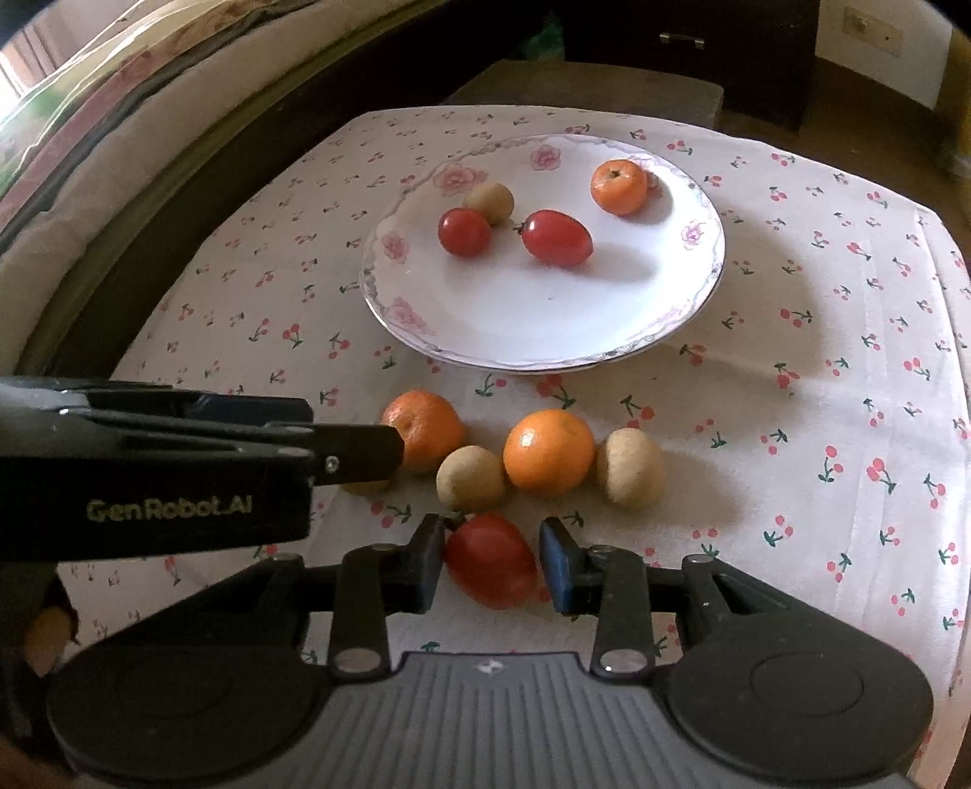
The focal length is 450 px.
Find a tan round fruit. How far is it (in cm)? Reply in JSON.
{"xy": [629, 459], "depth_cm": 15.6}
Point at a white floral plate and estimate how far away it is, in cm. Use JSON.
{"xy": [497, 311], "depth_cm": 22.2}
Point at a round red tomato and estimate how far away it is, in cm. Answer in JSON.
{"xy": [463, 231], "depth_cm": 22.7}
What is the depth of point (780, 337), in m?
0.190
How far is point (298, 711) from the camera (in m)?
0.044
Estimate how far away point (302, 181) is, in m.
0.343
